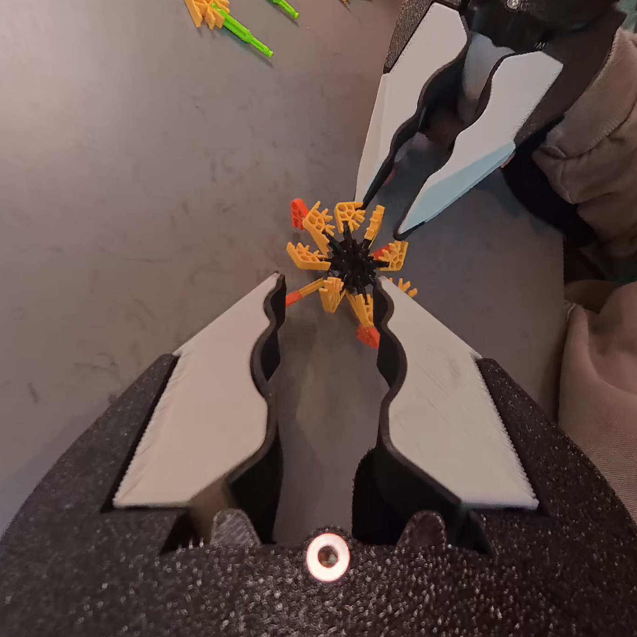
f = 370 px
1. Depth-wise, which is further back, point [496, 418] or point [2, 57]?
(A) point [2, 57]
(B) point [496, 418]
(A)
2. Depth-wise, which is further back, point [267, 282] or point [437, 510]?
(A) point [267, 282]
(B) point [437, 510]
(A)
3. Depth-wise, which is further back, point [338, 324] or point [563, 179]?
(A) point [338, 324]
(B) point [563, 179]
(B)
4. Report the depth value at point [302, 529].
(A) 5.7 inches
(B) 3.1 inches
(A)
